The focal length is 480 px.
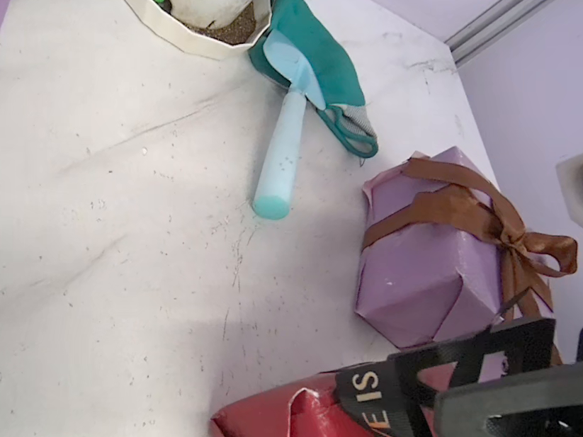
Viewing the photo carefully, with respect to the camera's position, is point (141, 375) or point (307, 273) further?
point (307, 273)

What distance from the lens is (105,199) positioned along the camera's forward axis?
0.267 metres

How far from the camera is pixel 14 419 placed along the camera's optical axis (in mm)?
182

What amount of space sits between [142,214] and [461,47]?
0.682m

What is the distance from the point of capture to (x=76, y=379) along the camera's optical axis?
210 mm

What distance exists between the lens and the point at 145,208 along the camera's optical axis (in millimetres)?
286

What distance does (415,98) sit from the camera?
0.652m

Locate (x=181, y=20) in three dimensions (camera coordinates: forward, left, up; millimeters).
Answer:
(378, 87, 142)

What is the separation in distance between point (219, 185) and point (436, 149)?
35.9 cm

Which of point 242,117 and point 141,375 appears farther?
point 242,117

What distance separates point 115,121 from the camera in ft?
0.972

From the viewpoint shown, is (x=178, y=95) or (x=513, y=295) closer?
(x=178, y=95)

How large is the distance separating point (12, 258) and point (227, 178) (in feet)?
0.570

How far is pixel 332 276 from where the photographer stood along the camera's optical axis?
397 millimetres

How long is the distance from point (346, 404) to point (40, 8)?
282 mm

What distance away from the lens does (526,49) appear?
0.802 m

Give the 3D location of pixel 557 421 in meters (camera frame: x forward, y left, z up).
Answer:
(0.208, -0.095, -0.073)

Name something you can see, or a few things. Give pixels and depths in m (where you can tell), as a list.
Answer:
- blue scoop [280,167]: 0.361 m
- green glove [319,50]
- small lilac box [423,285]: 0.366 m
